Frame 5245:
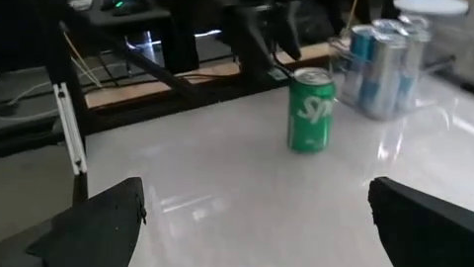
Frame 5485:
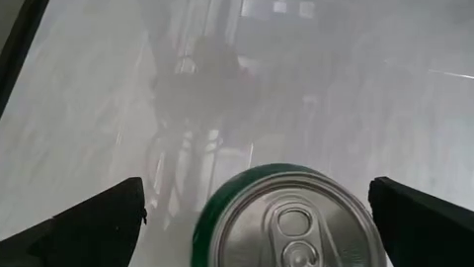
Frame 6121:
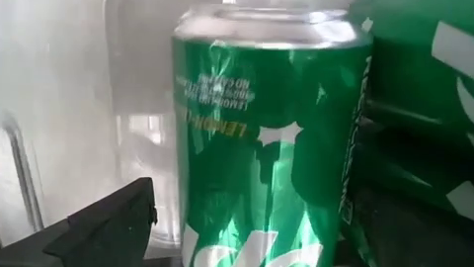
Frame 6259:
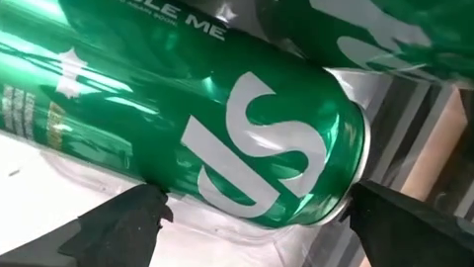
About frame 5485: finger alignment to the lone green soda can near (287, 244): 9 millimeters to the right, 17 millimeters down
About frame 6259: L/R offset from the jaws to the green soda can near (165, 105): 27 millimeters to the left
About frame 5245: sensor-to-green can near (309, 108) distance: 453 millimeters
